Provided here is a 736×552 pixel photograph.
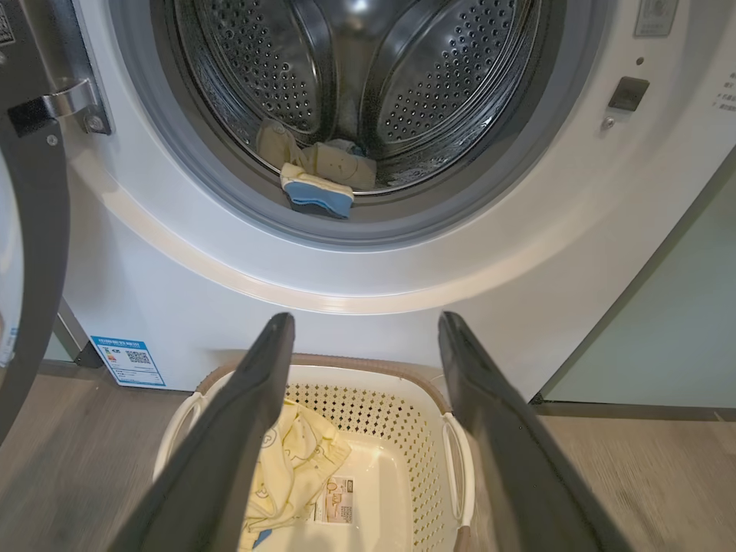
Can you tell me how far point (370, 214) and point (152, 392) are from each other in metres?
0.465

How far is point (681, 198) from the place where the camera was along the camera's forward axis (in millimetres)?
306

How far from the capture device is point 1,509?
17.21 inches

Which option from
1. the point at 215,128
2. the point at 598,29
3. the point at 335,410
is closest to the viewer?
the point at 598,29

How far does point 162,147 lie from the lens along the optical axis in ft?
1.002

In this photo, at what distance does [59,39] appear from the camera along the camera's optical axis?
9.48 inches

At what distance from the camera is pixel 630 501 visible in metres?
0.531

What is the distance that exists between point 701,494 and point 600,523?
0.756m

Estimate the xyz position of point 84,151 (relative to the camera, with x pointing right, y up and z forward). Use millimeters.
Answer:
(-240, 105, 304)

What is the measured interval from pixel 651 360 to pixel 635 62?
15.11 inches

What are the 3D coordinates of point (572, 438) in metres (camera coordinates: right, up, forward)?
(0.327, -0.261, 0.592)

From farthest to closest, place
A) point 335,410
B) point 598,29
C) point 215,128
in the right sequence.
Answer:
point 335,410
point 215,128
point 598,29

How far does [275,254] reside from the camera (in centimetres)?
38.3

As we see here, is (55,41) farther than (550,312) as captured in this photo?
No

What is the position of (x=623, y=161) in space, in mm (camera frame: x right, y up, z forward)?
(209, 93, 296)

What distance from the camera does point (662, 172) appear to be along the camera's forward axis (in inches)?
11.37

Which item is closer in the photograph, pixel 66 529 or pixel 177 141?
pixel 177 141

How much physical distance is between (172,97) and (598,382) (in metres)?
0.594

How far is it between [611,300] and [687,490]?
415 millimetres

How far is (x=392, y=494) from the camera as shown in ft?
1.633

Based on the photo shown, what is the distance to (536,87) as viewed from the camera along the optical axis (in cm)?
27.5

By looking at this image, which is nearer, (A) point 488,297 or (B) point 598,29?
(B) point 598,29

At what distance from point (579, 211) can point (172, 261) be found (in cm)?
38.8
